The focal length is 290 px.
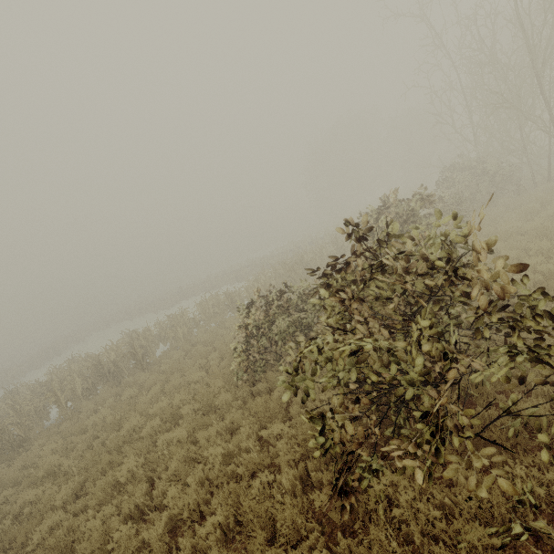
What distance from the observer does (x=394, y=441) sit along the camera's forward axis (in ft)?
10.2

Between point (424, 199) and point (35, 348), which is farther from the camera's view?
point (35, 348)

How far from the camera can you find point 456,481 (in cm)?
388

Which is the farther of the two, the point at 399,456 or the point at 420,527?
the point at 420,527

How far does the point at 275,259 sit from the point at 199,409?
21890 millimetres

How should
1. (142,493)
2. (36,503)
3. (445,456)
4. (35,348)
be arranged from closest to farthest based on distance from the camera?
(445,456), (142,493), (36,503), (35,348)

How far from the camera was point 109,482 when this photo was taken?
6.63 meters

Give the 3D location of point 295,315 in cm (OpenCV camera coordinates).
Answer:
(51, 108, 819)

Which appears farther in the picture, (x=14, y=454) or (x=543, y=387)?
(x=14, y=454)

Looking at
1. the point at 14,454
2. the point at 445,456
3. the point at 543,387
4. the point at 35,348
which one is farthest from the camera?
the point at 35,348

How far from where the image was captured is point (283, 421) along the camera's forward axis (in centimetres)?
681

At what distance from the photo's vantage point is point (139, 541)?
5.17m

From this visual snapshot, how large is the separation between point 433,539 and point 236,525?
2.96 m

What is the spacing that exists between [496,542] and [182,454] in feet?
19.5

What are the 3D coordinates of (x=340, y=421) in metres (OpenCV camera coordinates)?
(0.73, 1.65, 3.33)

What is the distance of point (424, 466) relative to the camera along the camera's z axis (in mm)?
2732

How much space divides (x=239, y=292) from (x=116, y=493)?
13423 mm

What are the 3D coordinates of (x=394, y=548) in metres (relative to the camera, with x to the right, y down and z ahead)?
(1.49, 3.42, 3.67)

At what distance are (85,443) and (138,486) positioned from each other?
4.53 meters

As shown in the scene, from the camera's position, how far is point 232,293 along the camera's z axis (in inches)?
724

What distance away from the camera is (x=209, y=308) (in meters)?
18.5

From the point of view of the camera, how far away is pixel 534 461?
384 cm
